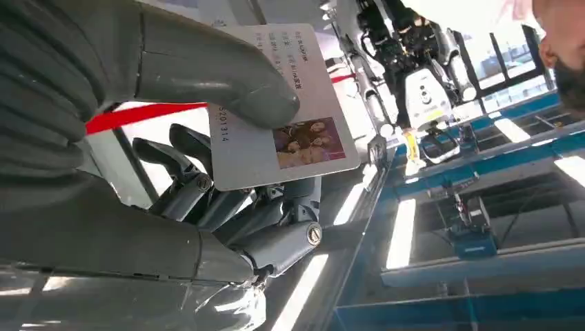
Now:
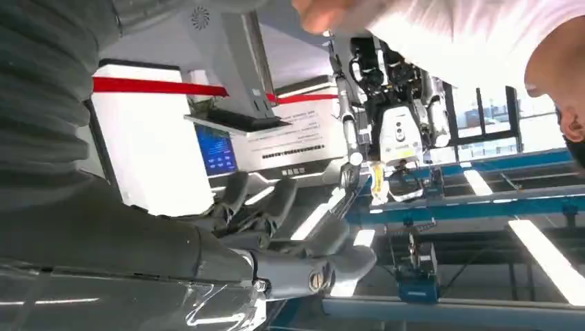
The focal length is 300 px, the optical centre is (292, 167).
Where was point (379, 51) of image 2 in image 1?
[388, 20]
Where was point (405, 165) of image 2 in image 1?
[437, 127]
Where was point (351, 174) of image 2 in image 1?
[379, 150]
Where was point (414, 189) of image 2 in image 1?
[451, 148]
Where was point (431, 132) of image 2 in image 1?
[456, 88]
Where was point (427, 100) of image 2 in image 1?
[446, 57]
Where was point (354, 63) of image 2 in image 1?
[365, 38]
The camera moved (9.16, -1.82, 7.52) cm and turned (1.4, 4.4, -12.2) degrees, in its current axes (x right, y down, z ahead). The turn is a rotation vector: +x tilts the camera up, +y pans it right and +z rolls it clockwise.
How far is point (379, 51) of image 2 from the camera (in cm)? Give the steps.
Same point in image 1: (388, 20)
Lens distortion: small
Corrected for the turn = (388, 20) rotated by (-1.4, -4.4, 12.2) degrees = (389, 53)
Parallax in x = 389 - 379 = 10 px
Pixels from centre = 389 - 292 = 97 px
Depth = (focal length × move right - pixels from centre × move ahead) / parallax = (300 × 9.16 - 97 × 7.52) / 10 = (2748 - 729.44) / 10 = 2018.56 / 10 = 201.9 cm
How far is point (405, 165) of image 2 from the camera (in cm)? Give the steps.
Same point in image 1: (437, 127)
Lens distortion: small
Corrected for the turn = (437, 127) rotated by (-1.4, -4.4, 12.2) degrees = (414, 164)
Parallax in x = 414 - 405 = 9 px, too small to triangulate
Depth by eye ≈ 205.6 cm
